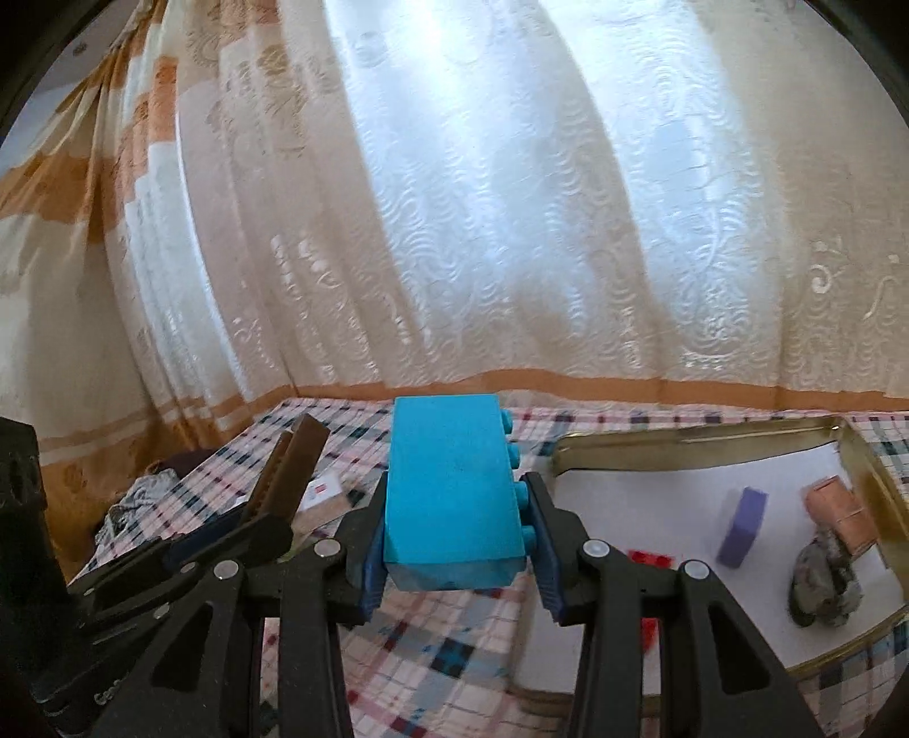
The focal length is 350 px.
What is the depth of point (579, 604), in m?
0.063
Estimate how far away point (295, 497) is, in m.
0.137
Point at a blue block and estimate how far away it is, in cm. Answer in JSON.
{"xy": [453, 516], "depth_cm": 9.3}
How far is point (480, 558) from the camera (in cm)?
8.4
